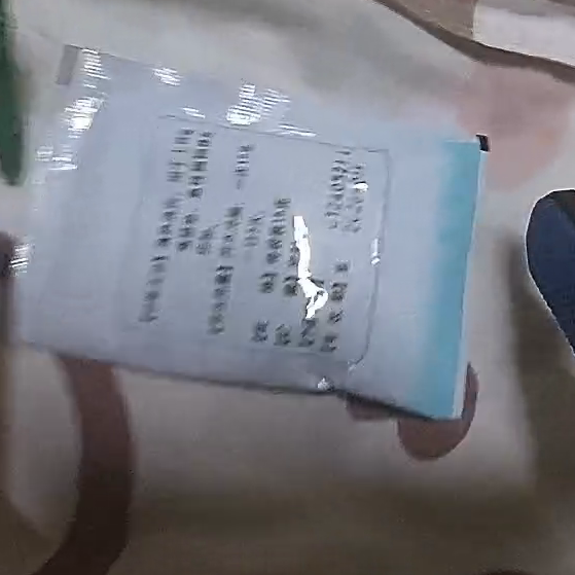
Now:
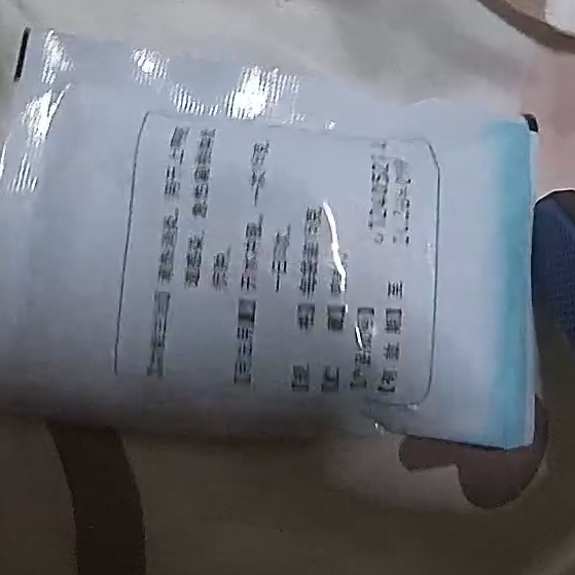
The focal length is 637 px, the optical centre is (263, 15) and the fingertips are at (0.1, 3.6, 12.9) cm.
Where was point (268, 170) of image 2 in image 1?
[250, 166]
